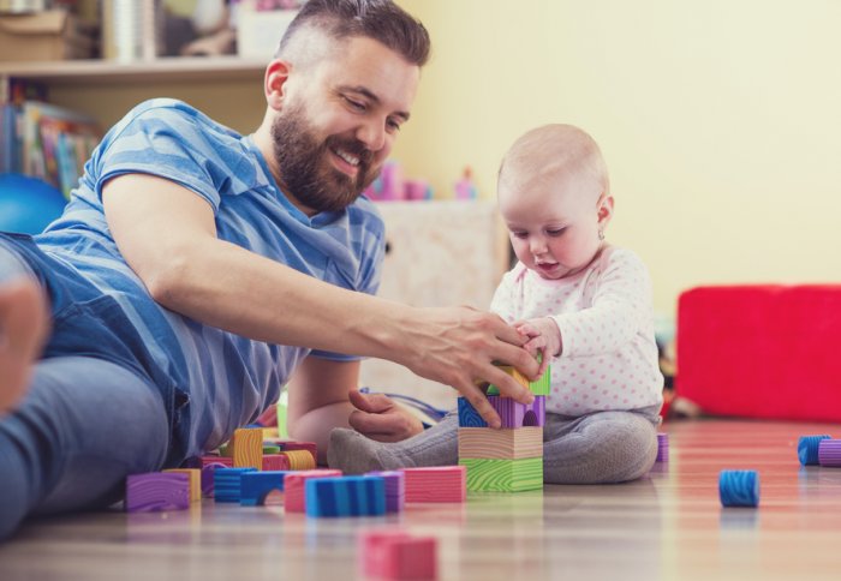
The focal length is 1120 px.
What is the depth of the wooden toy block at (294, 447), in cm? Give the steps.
Endpoints: (264, 440), (318, 461)
Physical size ≈ 9.0 cm
Size in pixels = √((318 − 264)² + (461 − 440)²) = 58 px
Depth = focal length × physical size ÷ size in pixels = 1120 × 9.0 ÷ 58 = 173.8 cm
